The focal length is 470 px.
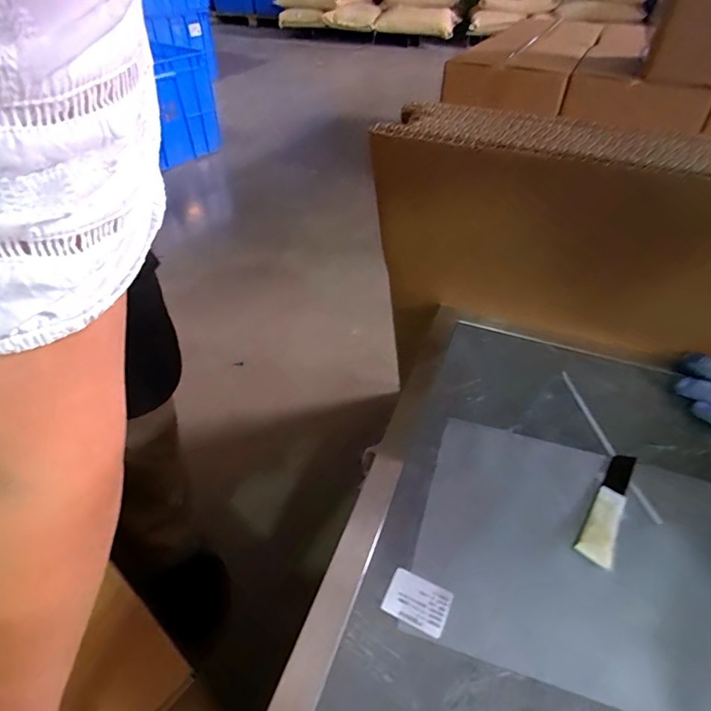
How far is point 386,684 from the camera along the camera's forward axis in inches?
10.80

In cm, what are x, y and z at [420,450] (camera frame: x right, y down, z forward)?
(5.6, 8.2, 40.2)

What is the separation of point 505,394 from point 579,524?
0.422 feet

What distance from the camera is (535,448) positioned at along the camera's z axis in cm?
40.1

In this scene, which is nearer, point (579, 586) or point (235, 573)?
point (579, 586)

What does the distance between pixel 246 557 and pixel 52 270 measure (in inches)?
27.59

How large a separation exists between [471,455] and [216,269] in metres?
1.450

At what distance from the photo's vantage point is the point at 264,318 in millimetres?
1545

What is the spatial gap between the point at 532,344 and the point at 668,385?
0.128 metres

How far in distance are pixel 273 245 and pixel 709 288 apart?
146.4 cm

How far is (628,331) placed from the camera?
1.715ft

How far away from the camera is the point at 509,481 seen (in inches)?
15.06

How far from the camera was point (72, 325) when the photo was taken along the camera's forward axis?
173 mm

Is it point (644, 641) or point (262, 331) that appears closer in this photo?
point (644, 641)

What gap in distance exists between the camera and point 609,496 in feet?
1.187

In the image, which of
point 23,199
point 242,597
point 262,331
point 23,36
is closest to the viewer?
point 23,36

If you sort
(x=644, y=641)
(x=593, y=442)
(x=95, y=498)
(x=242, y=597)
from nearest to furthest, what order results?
1. (x=95, y=498)
2. (x=644, y=641)
3. (x=593, y=442)
4. (x=242, y=597)

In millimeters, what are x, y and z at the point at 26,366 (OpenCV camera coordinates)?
(-122, 4, 174)

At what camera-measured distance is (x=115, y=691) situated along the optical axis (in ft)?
1.135

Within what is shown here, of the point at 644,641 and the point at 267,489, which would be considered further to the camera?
the point at 267,489

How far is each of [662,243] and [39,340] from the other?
0.435 meters

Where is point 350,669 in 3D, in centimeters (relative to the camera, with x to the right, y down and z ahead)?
(-0.3, 18.8, 28.0)

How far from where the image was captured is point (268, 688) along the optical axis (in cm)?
59.6
